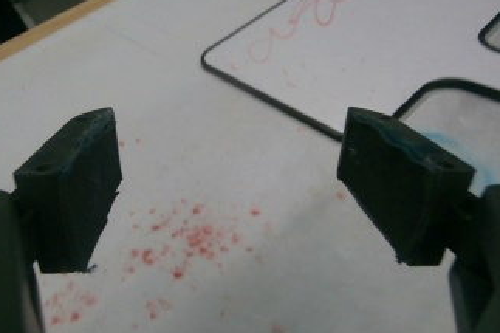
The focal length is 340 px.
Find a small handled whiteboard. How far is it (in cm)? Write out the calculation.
Pixel: (380, 42)
Opposite edges: (216, 69), (482, 27)
Size in pixels = sqrt((482 - 216)**2 + (69 - 27)**2) = 269 px
True size ~ 19.3 cm
Distance from the camera = focal length * true size / size in pixels = 340 * 19.3 / 269 = 24.4 cm
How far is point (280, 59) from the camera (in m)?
0.258
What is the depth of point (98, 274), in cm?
17.4
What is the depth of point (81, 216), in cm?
8.2
